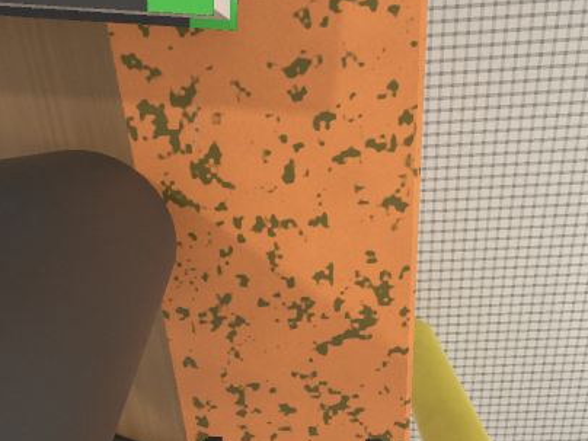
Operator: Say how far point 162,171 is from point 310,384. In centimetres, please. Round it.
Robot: 7
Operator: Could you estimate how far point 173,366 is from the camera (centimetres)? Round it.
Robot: 13
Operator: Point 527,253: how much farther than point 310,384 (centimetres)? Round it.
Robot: 75
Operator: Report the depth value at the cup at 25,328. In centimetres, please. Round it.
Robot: 5
